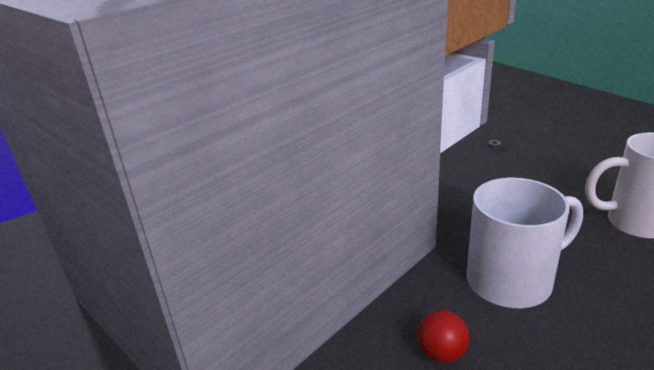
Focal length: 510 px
the spot at pixel (459, 351) depth value: 42 cm
the mug at (629, 187) depth from viewpoint: 55 cm
the spot at pixel (63, 146) / the ball at (443, 336) distance: 31 cm
range the mug at (629, 187) to the spot at pixel (540, 252): 18 cm
